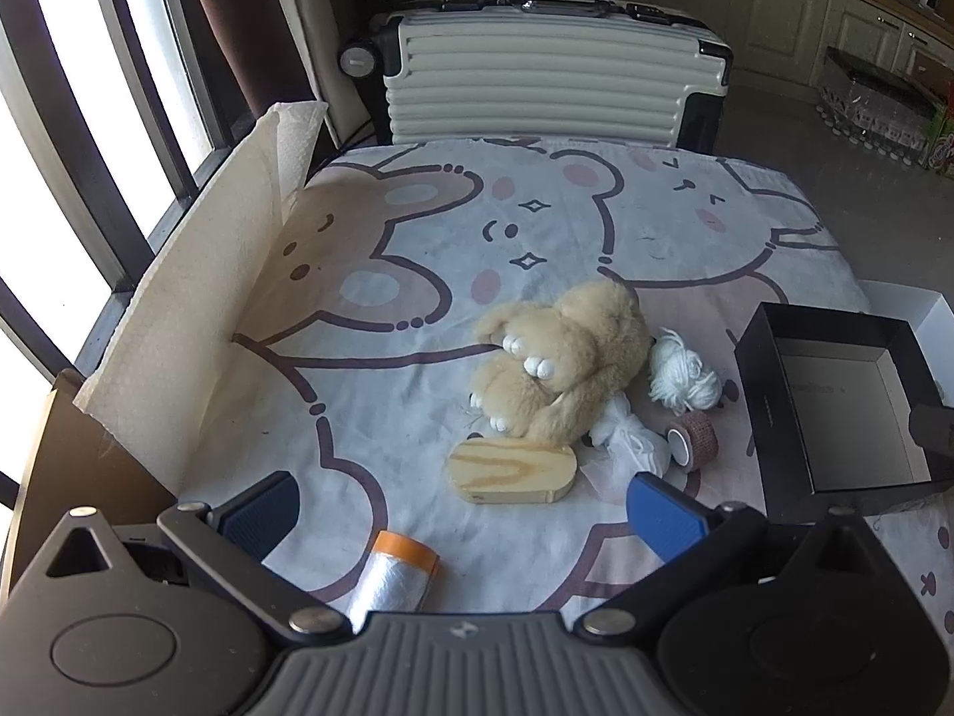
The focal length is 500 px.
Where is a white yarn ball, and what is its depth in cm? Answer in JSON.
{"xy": [684, 371], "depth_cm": 36.1}
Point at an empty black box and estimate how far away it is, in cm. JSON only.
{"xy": [790, 461], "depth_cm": 30.4}
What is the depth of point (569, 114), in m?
0.622
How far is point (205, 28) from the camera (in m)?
0.486
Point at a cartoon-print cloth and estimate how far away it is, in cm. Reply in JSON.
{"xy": [398, 248], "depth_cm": 53.5}
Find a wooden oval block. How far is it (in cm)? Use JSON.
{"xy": [514, 471], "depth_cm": 35.0}
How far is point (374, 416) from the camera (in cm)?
41.3
